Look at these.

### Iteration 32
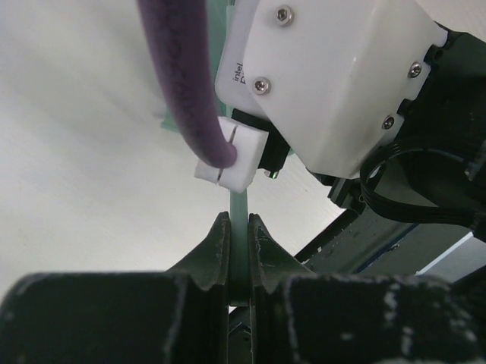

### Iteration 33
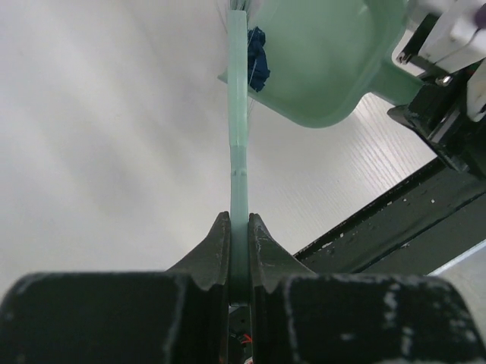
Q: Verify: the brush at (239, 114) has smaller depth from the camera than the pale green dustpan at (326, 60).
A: Yep
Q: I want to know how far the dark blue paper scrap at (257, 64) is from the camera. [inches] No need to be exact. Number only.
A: 11
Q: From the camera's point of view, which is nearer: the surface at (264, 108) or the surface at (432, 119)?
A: surface at (432, 119)
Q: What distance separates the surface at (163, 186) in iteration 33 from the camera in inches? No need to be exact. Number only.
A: 16
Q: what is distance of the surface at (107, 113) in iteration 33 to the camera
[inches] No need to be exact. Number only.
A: 15
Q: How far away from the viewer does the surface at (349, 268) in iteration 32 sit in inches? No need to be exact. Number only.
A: 14
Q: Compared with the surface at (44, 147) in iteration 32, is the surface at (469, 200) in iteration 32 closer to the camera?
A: Yep
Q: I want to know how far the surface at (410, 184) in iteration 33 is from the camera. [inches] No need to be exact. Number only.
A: 16
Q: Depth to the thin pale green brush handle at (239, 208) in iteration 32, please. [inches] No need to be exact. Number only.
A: 5
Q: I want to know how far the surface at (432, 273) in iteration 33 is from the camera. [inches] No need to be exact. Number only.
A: 16
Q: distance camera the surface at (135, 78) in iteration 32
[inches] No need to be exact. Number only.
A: 10
